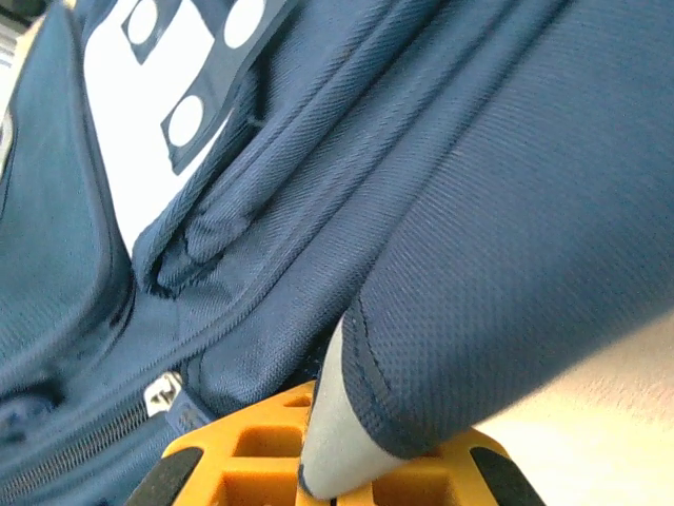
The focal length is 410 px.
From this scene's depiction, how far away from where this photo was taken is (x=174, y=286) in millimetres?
121

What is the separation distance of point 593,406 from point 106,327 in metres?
0.161

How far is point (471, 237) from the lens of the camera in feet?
0.178

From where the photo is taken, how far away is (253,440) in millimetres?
72

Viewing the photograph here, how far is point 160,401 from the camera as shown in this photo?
11.7 centimetres

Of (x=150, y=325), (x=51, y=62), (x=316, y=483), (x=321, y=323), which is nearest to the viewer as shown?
(x=316, y=483)

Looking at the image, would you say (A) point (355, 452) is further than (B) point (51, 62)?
No

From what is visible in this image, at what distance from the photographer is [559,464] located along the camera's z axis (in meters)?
0.126

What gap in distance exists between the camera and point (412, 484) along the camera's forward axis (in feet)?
0.197

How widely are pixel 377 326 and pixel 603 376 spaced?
104 millimetres

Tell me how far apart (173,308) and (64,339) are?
5.4 cm

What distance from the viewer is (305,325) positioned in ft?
0.299

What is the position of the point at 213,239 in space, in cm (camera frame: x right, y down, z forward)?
(-3.3, -0.3, 10.9)

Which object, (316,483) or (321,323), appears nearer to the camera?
(316,483)

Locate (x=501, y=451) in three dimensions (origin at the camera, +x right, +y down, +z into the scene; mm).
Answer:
(25, 31, 64)

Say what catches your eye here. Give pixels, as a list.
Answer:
- backpack (506, 211)

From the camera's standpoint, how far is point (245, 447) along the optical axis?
7.0cm

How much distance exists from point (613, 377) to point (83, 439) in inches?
6.66
